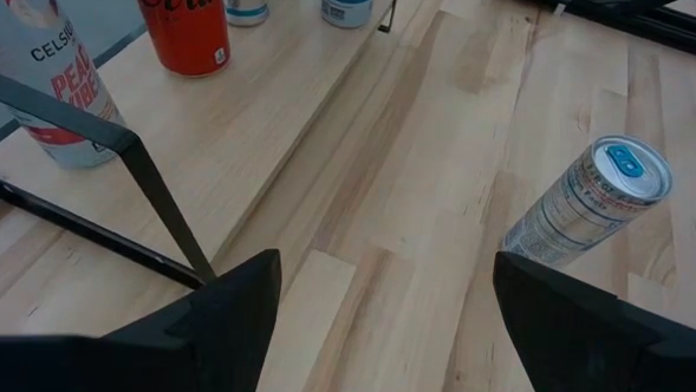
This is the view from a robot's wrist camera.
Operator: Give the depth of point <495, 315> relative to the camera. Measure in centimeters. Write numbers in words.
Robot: thirty-one centimetres
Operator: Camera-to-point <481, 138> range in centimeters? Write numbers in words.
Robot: forty-two centimetres
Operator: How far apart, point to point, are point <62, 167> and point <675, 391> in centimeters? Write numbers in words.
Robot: thirty-six centimetres
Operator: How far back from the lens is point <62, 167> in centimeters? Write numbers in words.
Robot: thirty centimetres
